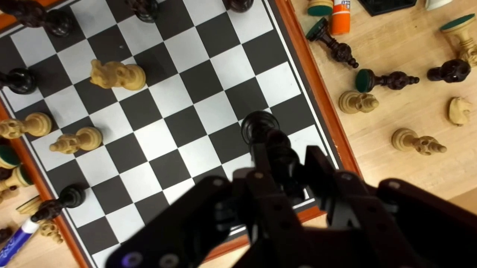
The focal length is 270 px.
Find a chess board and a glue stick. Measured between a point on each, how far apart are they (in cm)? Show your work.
Chess board: at (214, 54), depth ~ 31.1 cm
Glue stick: at (341, 16), depth ~ 30.3 cm
Offset in the image plane ~ 14.7 cm
Depth offset = 31.1 - 30.3 = 0.8 cm
Total distance = sqrt(offset in the image plane**2 + depth offset**2) = sqrt(14.7**2 + 0.8**2) = 14.7 cm
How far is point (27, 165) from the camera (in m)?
0.332
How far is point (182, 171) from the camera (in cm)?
33.0
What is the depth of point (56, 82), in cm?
31.8
